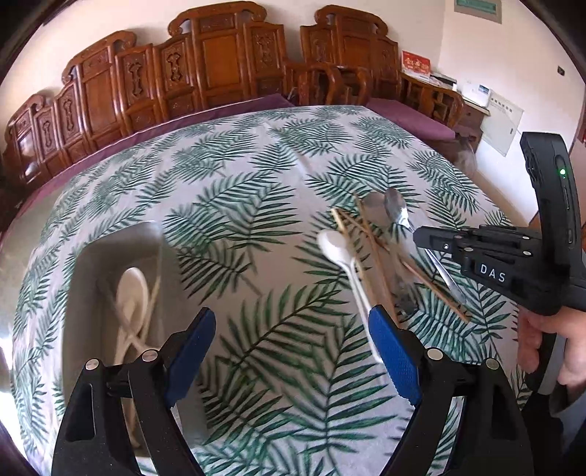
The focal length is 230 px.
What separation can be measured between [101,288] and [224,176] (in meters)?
0.238

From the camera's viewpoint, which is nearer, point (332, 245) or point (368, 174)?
point (332, 245)

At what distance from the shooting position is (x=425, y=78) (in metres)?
1.056

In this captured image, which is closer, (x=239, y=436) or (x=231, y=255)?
(x=239, y=436)

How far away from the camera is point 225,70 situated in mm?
840

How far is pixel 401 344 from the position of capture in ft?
0.250

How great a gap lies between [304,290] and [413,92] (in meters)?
1.522

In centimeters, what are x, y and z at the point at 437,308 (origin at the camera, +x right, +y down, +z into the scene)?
(14.8, 6.0, 19.0)

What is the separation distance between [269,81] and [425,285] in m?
1.215

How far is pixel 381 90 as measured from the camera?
110.7 cm

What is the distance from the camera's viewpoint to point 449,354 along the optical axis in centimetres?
15.9

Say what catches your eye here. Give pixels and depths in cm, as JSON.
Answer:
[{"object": "grey tray", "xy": [147, 234], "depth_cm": 19.6}, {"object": "palm-leaf cloth", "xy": [256, 176], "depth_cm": 32.1}, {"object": "white spoon", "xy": [335, 247], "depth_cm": 21.6}]

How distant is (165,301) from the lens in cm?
14.7

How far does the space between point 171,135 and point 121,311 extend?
474 mm

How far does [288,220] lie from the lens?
26.4cm

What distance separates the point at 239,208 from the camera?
10.75 inches

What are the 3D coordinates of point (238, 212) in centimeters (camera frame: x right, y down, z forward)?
(-6.7, -4.6, 27.0)

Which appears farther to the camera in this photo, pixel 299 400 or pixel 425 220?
pixel 425 220
